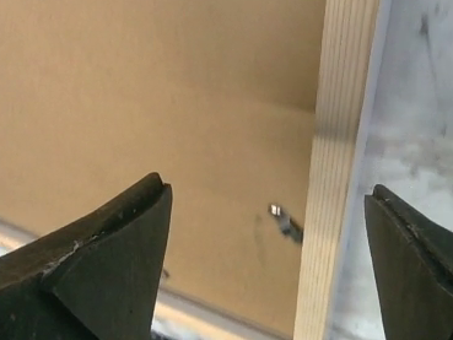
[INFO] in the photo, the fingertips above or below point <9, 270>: Above.
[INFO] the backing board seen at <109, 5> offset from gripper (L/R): Left: 0.062 m.
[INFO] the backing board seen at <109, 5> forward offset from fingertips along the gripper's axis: 0.078 m.
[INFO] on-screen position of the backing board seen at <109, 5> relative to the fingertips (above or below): Above.
